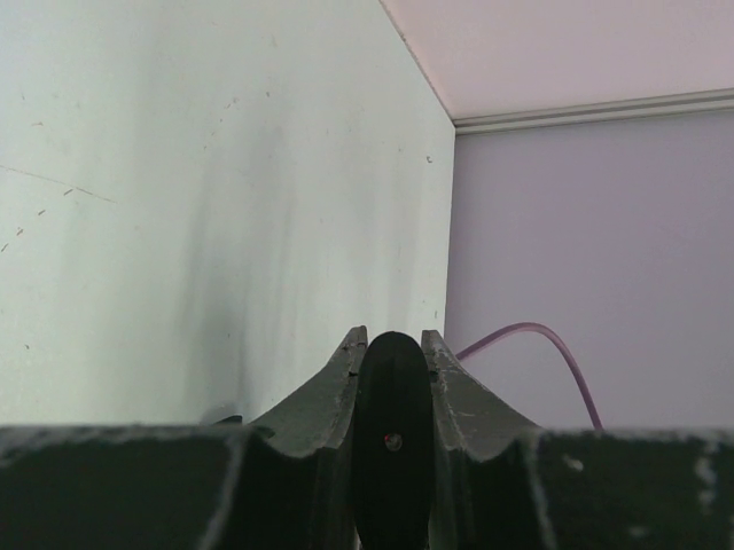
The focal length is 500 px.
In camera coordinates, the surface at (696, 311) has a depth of 0.81 m.
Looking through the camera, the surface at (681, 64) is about 0.78 m away.
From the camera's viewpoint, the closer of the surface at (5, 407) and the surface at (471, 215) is the surface at (5, 407).
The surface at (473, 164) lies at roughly 1.03 m from the camera.
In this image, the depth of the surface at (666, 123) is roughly 0.88 m.
